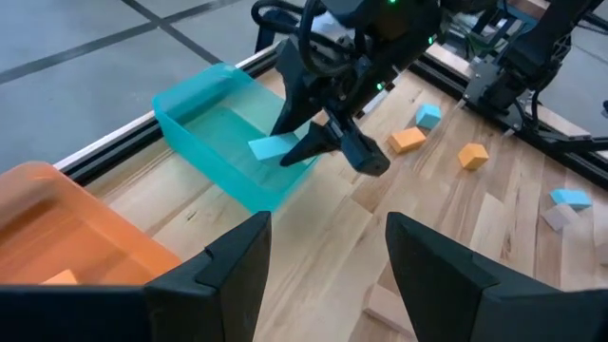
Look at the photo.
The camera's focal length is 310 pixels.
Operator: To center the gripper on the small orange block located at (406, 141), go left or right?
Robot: Right
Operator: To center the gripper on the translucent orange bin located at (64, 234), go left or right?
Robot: Left
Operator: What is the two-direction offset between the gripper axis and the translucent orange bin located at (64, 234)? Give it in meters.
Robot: Left 0.245m and down 0.100m
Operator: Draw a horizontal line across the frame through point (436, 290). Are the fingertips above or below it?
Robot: Above
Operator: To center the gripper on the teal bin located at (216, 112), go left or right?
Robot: Left
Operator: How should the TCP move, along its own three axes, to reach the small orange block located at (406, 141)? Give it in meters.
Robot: Right 0.146m, down 0.062m and forward 0.378m
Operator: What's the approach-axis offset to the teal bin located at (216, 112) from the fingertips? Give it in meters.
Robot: Approximately 0.339m
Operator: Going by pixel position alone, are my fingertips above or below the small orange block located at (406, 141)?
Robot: Below
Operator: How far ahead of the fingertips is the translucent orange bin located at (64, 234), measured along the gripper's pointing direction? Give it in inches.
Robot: Approximately 6.3in
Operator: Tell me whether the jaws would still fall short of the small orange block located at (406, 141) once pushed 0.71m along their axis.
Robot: Nope
